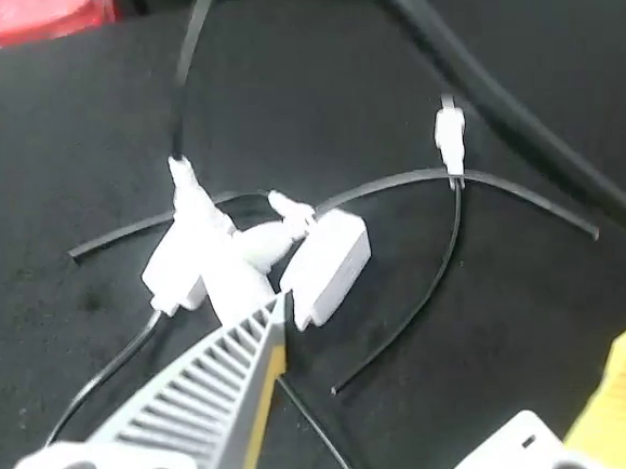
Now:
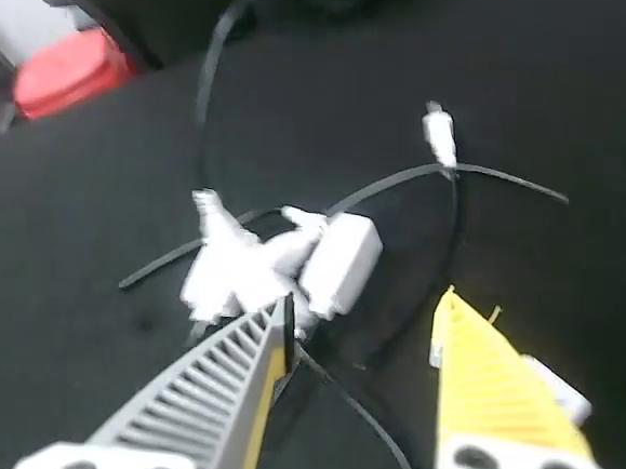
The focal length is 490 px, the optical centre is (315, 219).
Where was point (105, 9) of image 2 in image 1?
out of view
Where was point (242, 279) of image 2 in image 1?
[212, 267]
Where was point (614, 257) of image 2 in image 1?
[625, 303]
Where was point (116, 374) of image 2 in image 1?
[49, 356]
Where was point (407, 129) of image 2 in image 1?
[413, 125]
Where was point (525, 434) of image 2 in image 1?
out of view
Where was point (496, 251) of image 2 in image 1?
[497, 277]
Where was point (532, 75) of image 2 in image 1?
[556, 87]
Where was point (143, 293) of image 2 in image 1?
[93, 266]
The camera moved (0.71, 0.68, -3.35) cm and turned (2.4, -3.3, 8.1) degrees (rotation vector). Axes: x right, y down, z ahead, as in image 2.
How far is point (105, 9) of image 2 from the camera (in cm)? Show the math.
Same point in image 1: out of view, so can't triangulate
Depth ≈ 58.0 cm
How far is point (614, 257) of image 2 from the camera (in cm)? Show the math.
Same point in image 1: (625, 303)
Lens distortion: small
With the camera's turn undone = (625, 303) rotated by (-2.4, 3.3, -8.1) degrees = (679, 279)
Parallax in x = 679 - 614 = 65 px
Pixels from centre = 679 - 315 = 364 px
Depth = (focal length * move right - pixels from centre * move ahead) / parallax = (490 * 0.71 - 364 * (-3.35)) / 65 = (347.9 - (-1219.4)) / 65 = 1567.3 / 65 = 24.1 cm
